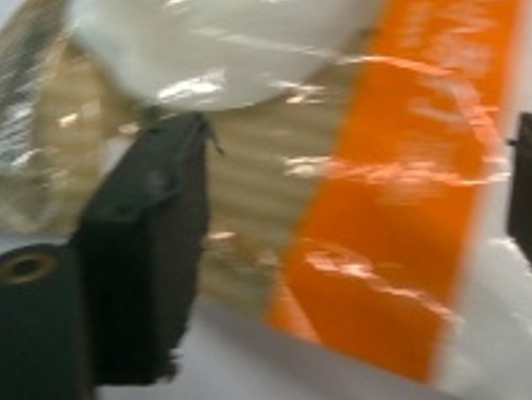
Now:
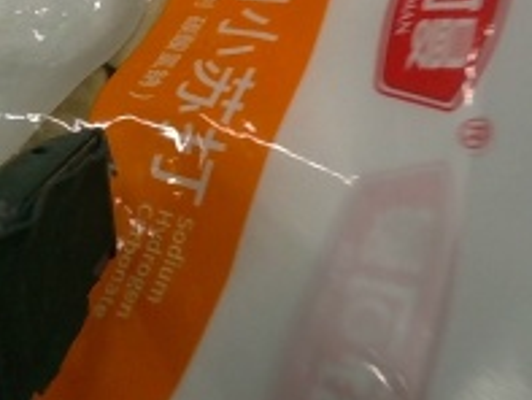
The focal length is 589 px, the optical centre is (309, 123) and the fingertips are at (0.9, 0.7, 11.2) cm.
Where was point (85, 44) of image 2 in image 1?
[332, 12]
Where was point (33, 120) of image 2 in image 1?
[322, 56]
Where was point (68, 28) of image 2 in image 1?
out of view
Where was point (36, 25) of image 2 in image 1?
out of view
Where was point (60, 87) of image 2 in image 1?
[330, 39]
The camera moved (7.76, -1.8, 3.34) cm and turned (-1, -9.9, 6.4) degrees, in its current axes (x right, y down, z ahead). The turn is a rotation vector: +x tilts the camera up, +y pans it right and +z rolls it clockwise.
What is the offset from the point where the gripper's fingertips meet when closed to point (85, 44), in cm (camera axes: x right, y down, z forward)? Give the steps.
In image 1: (332, 12)
Lens distortion: small
Without the rotation = (332, 12) rotated by (1, 9.9, -6.4) degrees = (422, -9)
Parallax in x = 422 − 85 = 337 px
Pixels from centre = 422 − 309 = 113 px
Depth = (focal length × move right − pixels from centre × move ahead) ÷ parallax = (589 × 7.76 − 113 × 3.34) ÷ 337 = (4570.64 − 377.42) ÷ 337 = 4193.22 ÷ 337 = 12.4 cm
Right of the camera = (x − centre x) × depth ÷ focal length = (85 − 309) × 12.4 ÷ 589 = -4.7 cm
Down from the camera = (y − centre y) × depth ÷ focal length = (44 − 123) × 12.4 ÷ 589 = -1.7 cm
Offset = (right, down, depth) − fingertips = (-4.7, -1.7, 12.4) − (0.9, 0.7, 11.2) = (-5.6, -2.4, 1.2) cm
Between the fingers? no
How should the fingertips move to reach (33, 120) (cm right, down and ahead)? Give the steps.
In image 1: (322, 56)
Lens distortion: small
Without the rotation = (322, 56) rotated by (1, 9.9, -6.4) degrees = (417, 37)
Parallax in x = 417 − 33 = 384 px
Pixels from centre = 417 − 309 = 108 px
Depth = (focal length × move right − pixels from centre × move ahead) ÷ parallax = (589 × 7.76 − 108 × 3.34) ÷ 384 = (4570.64 − 360.72) ÷ 384 = 4209.92 ÷ 384 = 11.0 cm
Right of the camera = (x − centre x) × depth ÷ focal length = (33 − 309) × 11.0 ÷ 589 = -5.2 cm
Down from the camera = (y − centre y) × depth ÷ focal length = (120 − 123) × 11.0 ÷ 589 = -0.1 cm
Offset = (right, down, depth) − fingertips = (-5.2, -0.1, 11.0) − (0.9, 0.7, 11.2) = (-6.1, -0.8, -0.2) cm
Between the fingers? no
